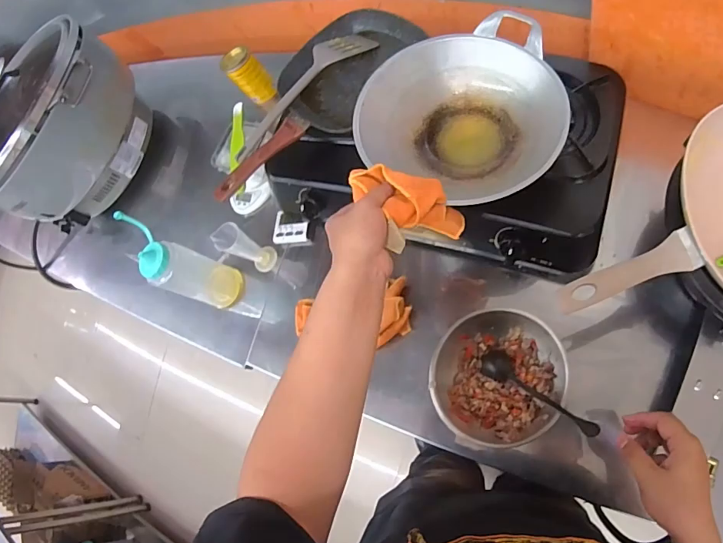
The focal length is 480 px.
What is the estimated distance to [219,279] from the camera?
3.015ft

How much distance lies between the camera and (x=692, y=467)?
33.3cm

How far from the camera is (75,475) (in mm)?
1861

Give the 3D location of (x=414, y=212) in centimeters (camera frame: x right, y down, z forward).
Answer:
(5.7, -6.5, 51.7)

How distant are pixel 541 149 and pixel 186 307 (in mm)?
762

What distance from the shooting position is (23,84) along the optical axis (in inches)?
31.78

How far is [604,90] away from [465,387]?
522mm

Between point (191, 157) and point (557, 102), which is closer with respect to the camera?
point (557, 102)

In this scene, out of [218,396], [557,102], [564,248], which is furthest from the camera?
[218,396]

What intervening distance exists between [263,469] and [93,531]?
6.276 ft

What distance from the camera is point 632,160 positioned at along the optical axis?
2.455 ft

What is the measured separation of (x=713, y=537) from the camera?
0.296 metres

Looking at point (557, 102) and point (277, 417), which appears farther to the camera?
point (557, 102)

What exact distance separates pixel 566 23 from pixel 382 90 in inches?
19.88

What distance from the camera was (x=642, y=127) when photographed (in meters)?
0.752

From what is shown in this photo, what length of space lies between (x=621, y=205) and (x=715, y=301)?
28.7 cm

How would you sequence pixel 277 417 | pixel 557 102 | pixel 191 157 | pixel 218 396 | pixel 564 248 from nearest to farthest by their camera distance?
pixel 277 417, pixel 557 102, pixel 564 248, pixel 191 157, pixel 218 396

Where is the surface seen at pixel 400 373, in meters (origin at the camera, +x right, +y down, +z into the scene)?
(0.065, 0.173, 0.792)

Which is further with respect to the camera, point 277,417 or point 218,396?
point 218,396

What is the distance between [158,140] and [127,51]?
2.032ft

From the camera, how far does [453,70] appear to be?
644 mm

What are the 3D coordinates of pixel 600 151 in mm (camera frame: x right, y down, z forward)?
(342, -188, 623)

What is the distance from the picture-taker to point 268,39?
1227 millimetres
